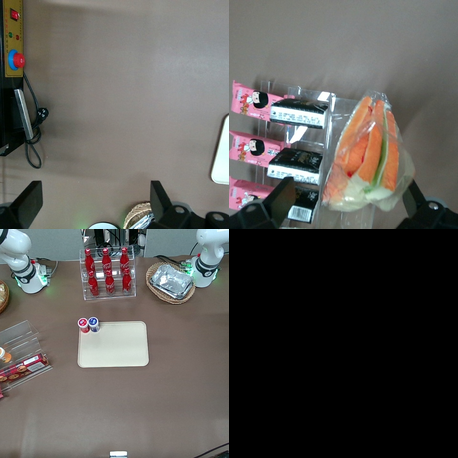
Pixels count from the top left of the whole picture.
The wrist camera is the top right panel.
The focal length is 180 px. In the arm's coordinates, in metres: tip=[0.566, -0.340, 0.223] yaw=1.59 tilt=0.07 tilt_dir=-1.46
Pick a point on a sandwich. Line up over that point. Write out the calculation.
Sandwich: at (369, 153)
Spot straight below the gripper: (350, 177)
Error right in the image ≈ 0.016 m
Error up in the image ≈ 0.022 m
Image right, in the arm's axes = (cos(yaw), sin(yaw)) = (cos(1.59), sin(1.59)) = (-0.019, 1.000)
Image up, in the arm's axes = (-sin(yaw), cos(yaw)) = (-1.000, -0.019)
Move = error right × image right + error up × image up = 0.016 × (-0.019, 1.000) + 0.022 × (-1.000, -0.019) = (-0.022, 0.016) m
Goal = tip + move = (0.566, -0.340) + (-0.022, 0.016) = (0.544, -0.324) m
Distance to move = √((-0.022)² + 0.016²) = 0.027 m
Already lined up (within 0.02 m)? 0.027 ≥ 0.02, so no
